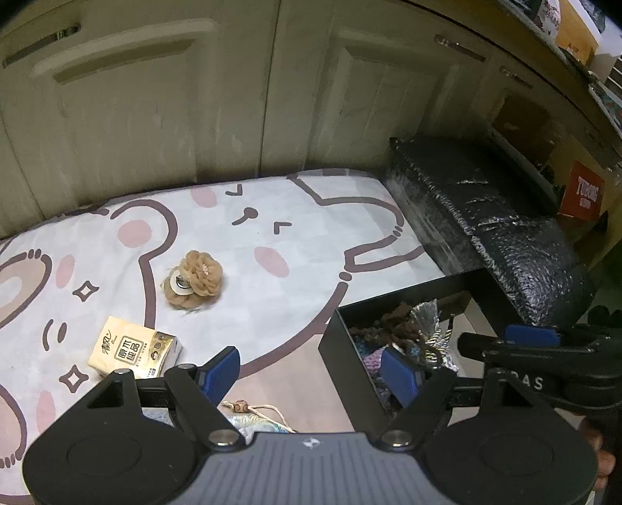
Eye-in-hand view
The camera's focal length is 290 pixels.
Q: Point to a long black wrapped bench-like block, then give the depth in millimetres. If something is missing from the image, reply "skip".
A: (500, 228), 317 mm
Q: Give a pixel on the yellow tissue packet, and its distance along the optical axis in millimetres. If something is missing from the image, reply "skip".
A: (134, 348), 202 mm
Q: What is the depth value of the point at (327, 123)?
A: 389 mm
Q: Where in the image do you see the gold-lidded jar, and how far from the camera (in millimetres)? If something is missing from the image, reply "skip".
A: skip
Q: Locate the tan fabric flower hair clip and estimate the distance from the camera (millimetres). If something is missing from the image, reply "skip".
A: (194, 278), 251 mm
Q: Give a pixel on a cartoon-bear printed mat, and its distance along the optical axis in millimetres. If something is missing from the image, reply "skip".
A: (272, 218), 362 mm
